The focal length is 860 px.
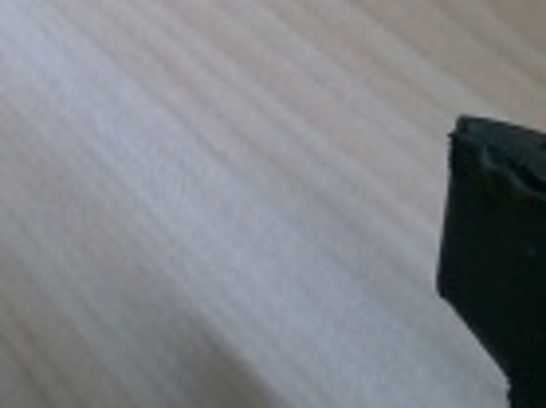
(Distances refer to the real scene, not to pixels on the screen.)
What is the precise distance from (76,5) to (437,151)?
0.070 m

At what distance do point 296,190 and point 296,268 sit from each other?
0.045ft

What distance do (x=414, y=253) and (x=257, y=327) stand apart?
3.2 centimetres

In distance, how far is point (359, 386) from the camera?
13.9cm

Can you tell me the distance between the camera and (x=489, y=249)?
0.094m

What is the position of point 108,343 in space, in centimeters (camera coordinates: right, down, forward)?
(-2.5, 2.1, 12.7)

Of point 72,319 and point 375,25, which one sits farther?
point 375,25

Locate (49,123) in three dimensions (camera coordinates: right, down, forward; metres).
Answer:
(-0.036, -0.013, 0.135)

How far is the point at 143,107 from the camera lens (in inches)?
5.61

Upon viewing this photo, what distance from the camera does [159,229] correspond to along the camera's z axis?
13.6 cm

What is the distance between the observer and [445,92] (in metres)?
0.167

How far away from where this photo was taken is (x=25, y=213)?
129 millimetres

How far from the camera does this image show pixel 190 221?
13.8cm

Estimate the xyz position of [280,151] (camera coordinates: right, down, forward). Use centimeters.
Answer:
(0.1, -0.9, 14.9)

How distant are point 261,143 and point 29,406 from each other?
0.058 meters

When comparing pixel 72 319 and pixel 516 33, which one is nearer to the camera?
pixel 72 319

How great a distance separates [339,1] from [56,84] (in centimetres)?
5.9

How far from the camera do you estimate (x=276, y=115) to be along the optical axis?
0.498 feet

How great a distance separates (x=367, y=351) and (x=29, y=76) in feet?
0.229

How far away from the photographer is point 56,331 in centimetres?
12.4
